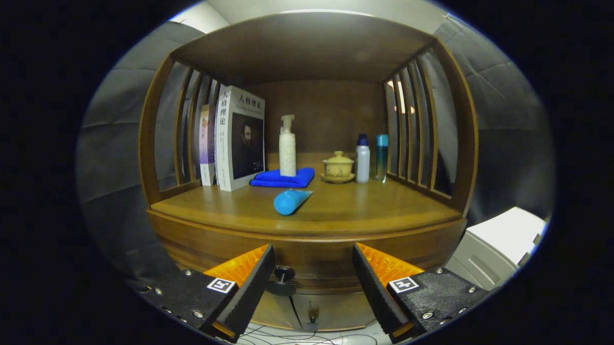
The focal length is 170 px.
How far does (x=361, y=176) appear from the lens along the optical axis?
1.252ft

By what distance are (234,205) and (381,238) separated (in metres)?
0.224

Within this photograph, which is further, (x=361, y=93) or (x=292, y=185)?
(x=361, y=93)

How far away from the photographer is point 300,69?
0.383 meters

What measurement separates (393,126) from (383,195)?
278mm

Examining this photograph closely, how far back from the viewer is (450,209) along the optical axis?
0.592ft

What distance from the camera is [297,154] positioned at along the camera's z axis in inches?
19.98

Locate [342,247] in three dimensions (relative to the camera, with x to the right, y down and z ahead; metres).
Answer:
(0.038, 0.093, 0.158)

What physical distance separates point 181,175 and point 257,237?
0.900 feet

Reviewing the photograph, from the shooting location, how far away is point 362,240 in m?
0.159

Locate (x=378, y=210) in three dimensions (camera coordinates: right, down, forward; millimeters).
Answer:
(104, 64, 219)

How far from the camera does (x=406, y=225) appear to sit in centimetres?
16.6

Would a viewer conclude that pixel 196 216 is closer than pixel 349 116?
Yes

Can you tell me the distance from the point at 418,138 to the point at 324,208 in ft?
0.861

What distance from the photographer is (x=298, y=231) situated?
173mm

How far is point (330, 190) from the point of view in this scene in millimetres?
339

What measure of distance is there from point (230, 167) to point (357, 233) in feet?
0.925

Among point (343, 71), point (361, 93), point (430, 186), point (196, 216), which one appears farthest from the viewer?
point (361, 93)

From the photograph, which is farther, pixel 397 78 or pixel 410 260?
pixel 397 78

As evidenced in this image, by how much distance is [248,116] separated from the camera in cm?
36.8

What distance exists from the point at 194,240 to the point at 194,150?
0.265 metres

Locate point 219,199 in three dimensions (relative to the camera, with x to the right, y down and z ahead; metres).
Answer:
(-0.166, 0.056, 0.276)

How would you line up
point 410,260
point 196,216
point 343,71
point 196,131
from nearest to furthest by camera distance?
point 410,260
point 196,216
point 196,131
point 343,71
